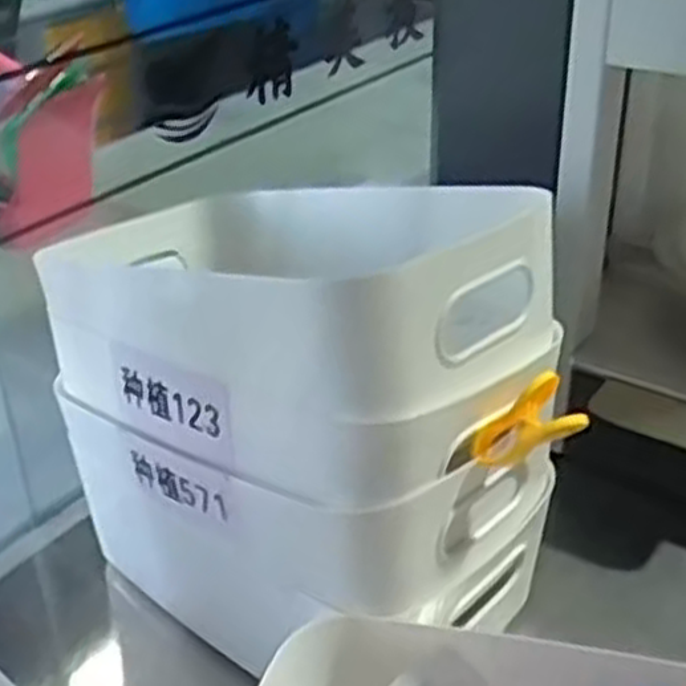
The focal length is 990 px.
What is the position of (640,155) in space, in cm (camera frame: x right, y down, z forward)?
(26.4, -16.6, 89.3)

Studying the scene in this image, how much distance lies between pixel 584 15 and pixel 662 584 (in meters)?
0.389

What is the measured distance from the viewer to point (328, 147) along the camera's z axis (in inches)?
53.93

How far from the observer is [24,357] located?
935 mm

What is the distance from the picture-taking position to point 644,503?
0.770 m

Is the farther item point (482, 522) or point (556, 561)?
point (556, 561)

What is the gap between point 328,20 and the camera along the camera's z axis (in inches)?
36.82

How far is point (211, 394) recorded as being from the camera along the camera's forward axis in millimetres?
534

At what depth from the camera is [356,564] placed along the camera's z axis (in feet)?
1.685

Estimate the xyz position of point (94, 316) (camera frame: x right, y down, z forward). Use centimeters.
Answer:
(-14.9, -1.6, 58.8)

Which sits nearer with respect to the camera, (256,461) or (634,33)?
(256,461)

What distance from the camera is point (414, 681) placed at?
20.88 inches

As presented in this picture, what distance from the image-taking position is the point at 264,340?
49.2 centimetres

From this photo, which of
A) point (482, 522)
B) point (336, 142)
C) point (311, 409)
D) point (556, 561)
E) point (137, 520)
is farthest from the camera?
point (336, 142)

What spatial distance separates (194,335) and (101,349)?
9.2 centimetres

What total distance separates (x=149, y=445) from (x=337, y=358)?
17.0 centimetres

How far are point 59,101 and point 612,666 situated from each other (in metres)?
0.859

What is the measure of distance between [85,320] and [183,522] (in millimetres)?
136

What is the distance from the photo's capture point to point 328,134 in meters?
1.370

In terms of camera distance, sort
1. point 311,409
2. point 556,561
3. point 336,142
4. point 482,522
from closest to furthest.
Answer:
point 311,409
point 482,522
point 556,561
point 336,142

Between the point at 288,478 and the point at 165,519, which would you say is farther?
the point at 165,519

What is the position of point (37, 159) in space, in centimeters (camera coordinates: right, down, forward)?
(-34.4, -20.6, 110.1)

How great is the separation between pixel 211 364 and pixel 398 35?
0.568m
